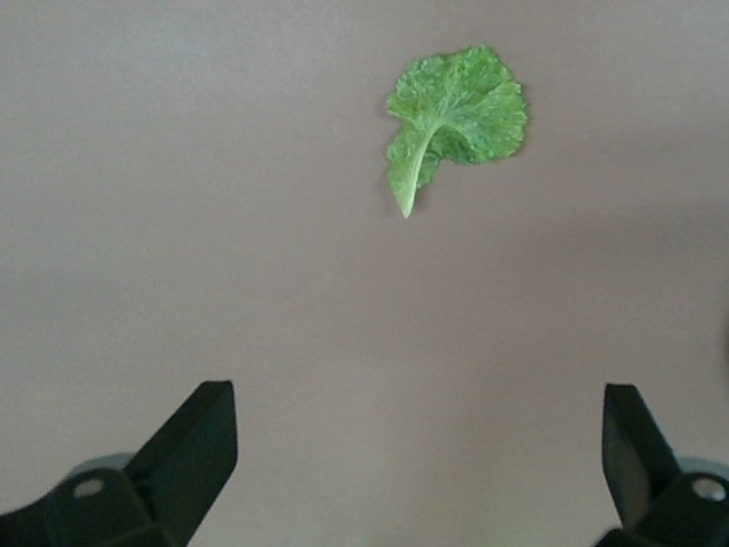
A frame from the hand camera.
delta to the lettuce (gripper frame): 0.4 inches right, 3.9 inches up and 17.2 inches forward
